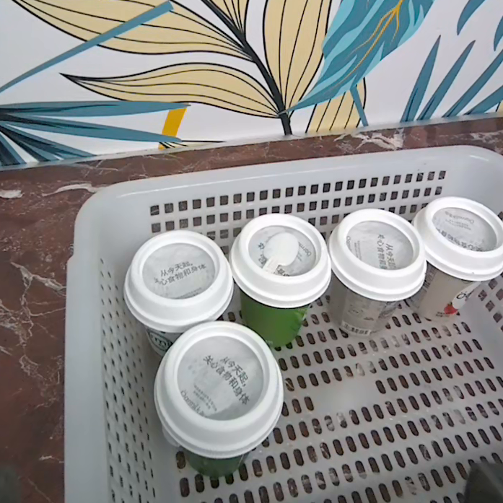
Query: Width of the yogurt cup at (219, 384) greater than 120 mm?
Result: Nope.
